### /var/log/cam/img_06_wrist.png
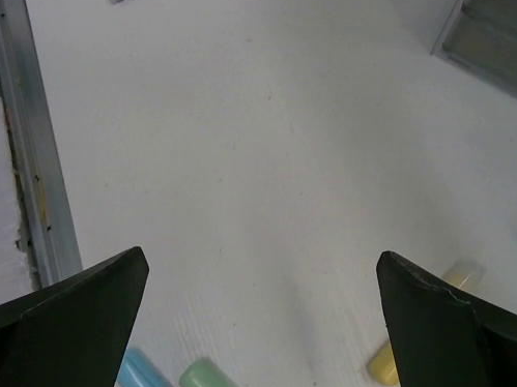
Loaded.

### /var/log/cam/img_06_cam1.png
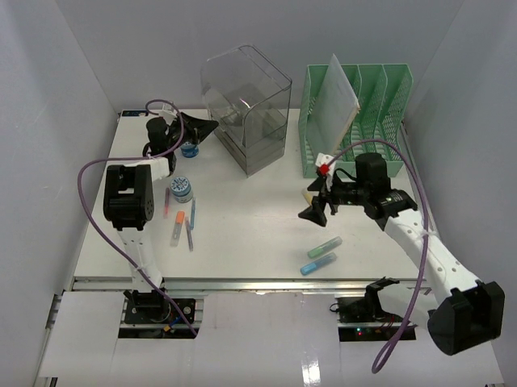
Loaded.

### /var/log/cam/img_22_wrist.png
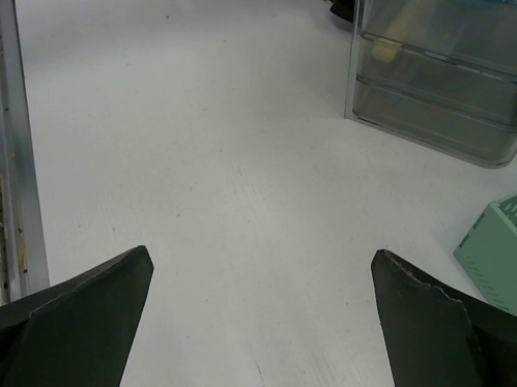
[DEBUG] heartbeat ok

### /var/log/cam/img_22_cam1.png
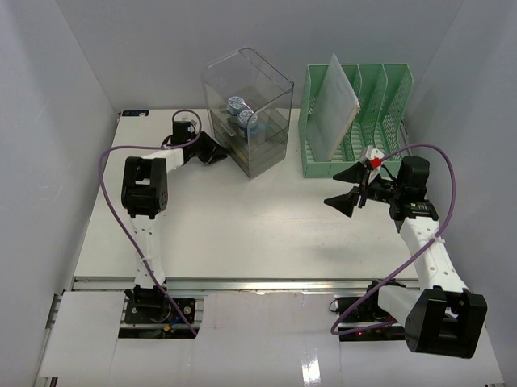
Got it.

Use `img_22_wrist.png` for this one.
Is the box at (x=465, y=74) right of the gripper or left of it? right
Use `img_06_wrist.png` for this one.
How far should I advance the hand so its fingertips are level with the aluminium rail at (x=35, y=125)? 22.8 cm
